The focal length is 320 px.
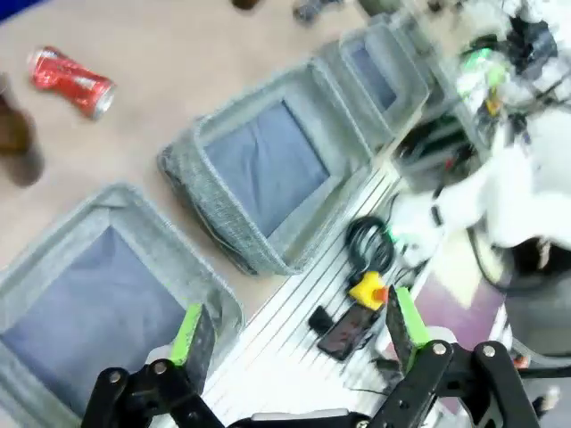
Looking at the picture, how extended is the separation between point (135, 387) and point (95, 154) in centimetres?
36.0

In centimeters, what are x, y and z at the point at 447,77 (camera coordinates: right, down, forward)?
(86.9, -76.5, 148.0)

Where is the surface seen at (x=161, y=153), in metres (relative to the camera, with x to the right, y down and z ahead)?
(-0.168, -0.087, 0.407)

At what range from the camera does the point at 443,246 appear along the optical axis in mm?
947

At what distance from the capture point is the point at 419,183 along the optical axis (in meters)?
2.222

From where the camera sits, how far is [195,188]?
35.8 cm

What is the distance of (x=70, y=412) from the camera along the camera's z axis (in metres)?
0.269

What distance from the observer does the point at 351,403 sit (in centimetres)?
69.6

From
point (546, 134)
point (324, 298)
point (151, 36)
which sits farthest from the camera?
point (546, 134)

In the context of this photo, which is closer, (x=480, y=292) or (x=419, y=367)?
(x=419, y=367)

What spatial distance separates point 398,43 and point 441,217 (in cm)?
45.4

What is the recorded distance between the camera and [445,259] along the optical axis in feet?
3.041

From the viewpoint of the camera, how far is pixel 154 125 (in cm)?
41.2

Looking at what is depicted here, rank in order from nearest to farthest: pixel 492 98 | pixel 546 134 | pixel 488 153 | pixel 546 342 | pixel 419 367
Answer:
pixel 419 367 → pixel 488 153 → pixel 492 98 → pixel 546 342 → pixel 546 134

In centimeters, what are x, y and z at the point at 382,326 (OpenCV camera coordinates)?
(25.1, 28.2, 78.9)

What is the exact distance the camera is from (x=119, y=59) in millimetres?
390

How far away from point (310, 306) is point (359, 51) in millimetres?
620

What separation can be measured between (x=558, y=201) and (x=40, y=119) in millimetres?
934

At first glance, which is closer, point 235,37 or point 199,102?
point 199,102

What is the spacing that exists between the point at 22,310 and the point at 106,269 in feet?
0.394

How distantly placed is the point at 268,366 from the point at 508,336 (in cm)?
116.7

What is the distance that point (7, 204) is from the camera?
0.281 metres

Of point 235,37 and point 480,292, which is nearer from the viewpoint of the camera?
point 235,37
